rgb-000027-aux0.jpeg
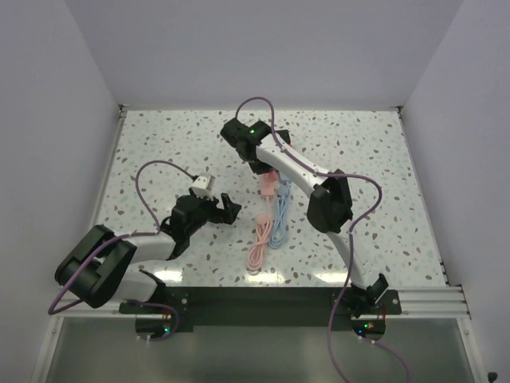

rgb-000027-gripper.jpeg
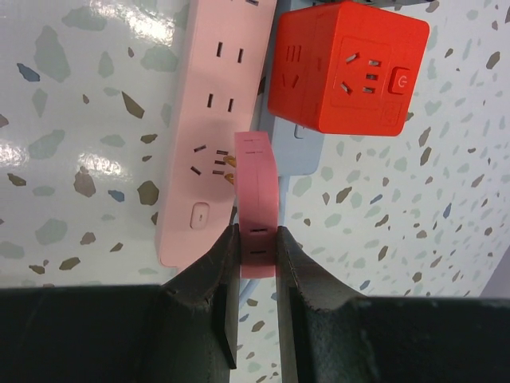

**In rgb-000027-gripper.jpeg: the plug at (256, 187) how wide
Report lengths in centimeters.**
1.7 centimeters

